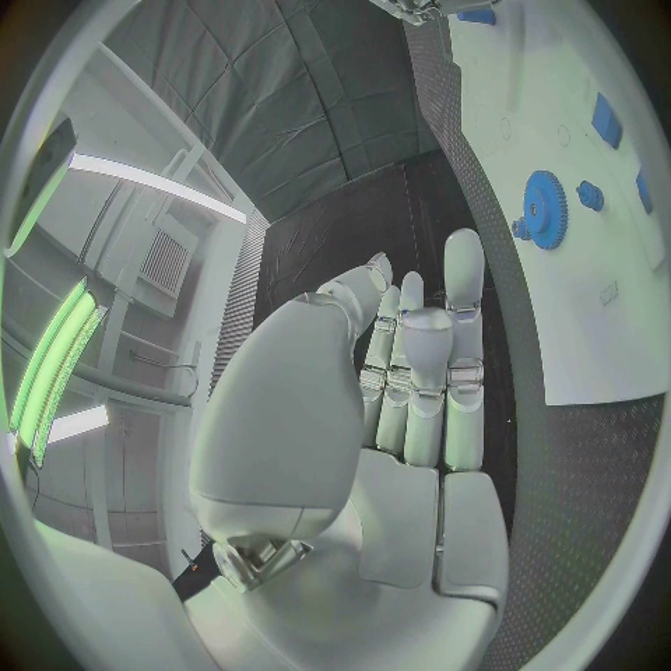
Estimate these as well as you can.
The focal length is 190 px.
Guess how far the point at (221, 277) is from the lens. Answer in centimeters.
169.6 cm
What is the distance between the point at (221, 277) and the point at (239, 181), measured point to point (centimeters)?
83.9 cm
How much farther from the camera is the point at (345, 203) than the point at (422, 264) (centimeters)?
33.6 cm
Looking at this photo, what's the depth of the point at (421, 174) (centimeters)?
87.0 cm
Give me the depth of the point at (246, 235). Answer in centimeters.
166.0 cm
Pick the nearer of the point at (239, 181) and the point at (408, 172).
the point at (408, 172)
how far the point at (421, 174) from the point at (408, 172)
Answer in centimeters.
8.0 cm
